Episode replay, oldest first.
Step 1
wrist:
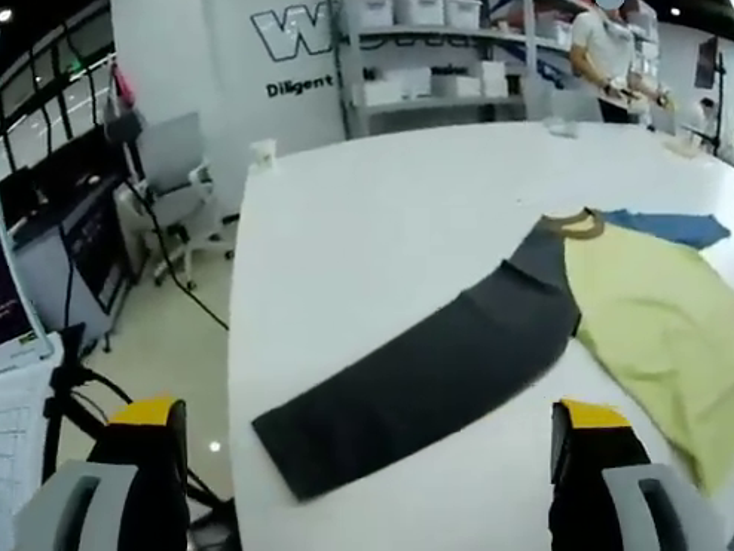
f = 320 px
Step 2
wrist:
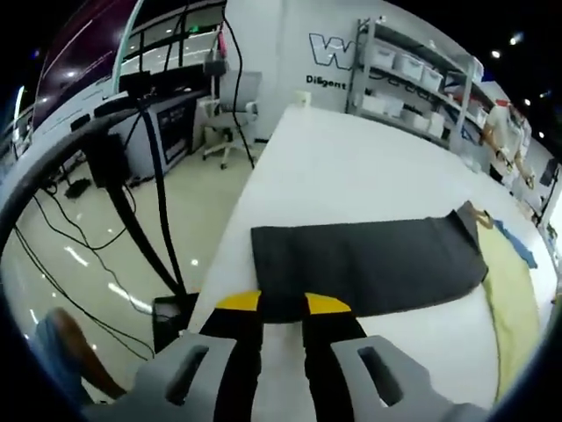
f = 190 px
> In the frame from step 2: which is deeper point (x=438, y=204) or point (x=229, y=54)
point (x=229, y=54)
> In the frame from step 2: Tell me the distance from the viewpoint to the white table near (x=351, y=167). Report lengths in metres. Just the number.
0.33
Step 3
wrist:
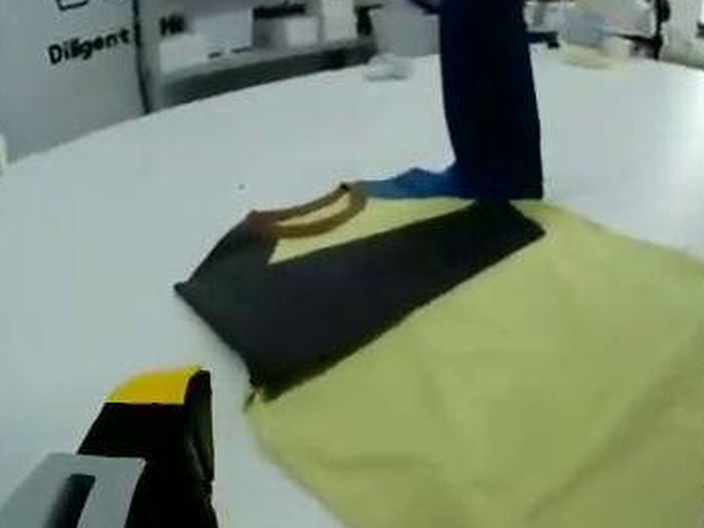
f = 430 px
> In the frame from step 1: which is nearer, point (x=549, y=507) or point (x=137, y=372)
point (x=549, y=507)
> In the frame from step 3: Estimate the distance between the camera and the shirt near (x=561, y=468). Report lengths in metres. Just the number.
0.20
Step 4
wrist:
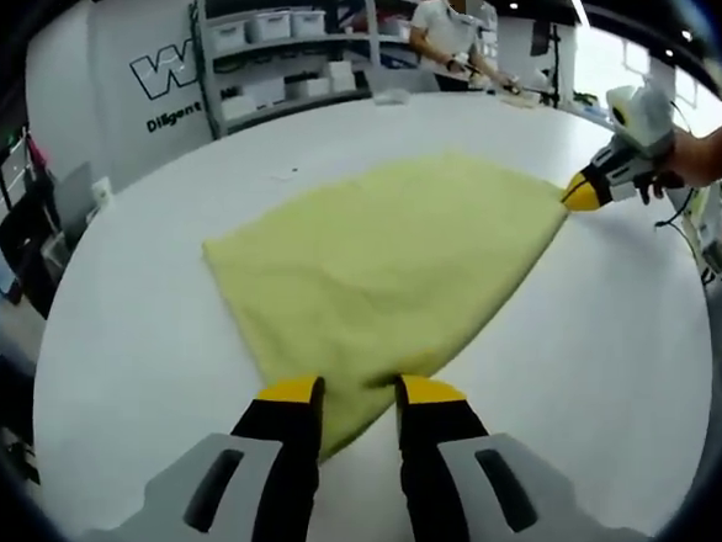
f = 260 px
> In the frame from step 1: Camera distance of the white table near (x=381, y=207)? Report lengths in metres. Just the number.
0.53
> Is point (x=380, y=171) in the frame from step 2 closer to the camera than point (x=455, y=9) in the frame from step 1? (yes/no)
Yes.
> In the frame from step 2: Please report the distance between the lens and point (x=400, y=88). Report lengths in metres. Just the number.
1.83
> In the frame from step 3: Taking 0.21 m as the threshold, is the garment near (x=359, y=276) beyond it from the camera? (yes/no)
Yes.
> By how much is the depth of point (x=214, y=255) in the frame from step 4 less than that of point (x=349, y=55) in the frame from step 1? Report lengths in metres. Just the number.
1.85
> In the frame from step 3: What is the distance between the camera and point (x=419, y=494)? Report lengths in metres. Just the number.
0.20
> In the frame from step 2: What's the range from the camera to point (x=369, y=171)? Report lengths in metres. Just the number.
0.33
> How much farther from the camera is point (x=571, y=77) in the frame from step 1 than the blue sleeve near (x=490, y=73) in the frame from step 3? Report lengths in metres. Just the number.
2.18
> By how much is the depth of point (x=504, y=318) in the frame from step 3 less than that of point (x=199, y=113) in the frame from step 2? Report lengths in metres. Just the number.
1.36
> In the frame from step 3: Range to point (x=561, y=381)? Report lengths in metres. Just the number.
0.24
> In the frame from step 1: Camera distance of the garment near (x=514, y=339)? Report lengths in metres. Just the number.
0.27
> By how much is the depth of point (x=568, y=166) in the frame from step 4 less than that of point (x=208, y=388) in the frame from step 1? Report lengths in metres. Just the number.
0.83
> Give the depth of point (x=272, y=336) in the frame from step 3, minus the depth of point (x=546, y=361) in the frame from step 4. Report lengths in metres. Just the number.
0.18
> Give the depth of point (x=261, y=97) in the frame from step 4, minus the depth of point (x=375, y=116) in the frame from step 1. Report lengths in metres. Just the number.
-0.68
